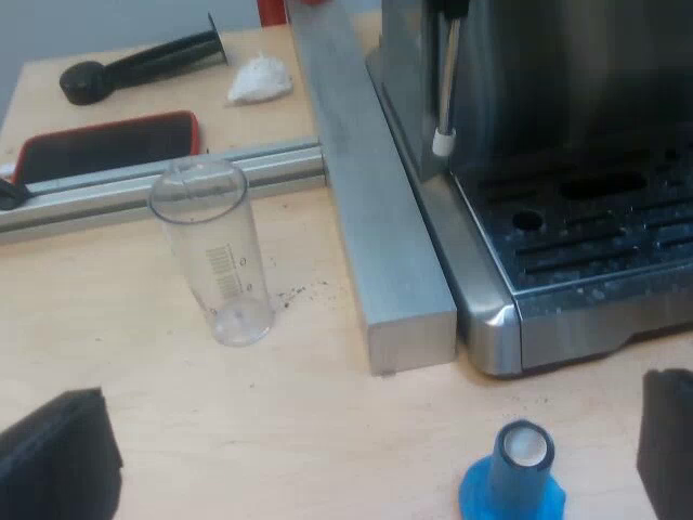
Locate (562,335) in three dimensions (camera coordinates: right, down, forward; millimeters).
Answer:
(113, 32, 361)

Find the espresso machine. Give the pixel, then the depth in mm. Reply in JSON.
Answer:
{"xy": [584, 228], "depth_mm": 387}

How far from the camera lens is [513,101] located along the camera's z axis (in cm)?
40.3

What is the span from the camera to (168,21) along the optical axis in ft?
2.700

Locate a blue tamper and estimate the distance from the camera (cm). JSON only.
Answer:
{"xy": [514, 479], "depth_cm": 28.2}

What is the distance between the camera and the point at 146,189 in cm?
49.3

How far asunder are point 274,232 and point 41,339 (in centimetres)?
17.3

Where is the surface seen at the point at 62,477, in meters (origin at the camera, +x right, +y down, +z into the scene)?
(-0.045, 0.031, 0.102)

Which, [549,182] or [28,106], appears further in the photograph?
[28,106]

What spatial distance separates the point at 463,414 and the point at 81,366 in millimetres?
239

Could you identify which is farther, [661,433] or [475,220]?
[475,220]

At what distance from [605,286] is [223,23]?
0.620m

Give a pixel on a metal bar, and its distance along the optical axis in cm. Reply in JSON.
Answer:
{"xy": [379, 216], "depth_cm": 41.5}

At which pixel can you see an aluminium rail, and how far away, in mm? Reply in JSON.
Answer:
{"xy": [108, 195], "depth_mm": 491}

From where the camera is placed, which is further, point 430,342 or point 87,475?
point 430,342

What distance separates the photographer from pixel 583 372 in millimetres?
386

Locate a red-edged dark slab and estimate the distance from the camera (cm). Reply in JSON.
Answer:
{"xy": [108, 146], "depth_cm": 55.9}

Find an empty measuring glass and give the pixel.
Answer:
(211, 255)

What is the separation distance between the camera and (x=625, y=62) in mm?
402

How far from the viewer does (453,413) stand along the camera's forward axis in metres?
0.374

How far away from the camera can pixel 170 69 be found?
2.112 feet

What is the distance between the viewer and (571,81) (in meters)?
0.403

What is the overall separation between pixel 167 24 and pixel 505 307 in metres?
0.657
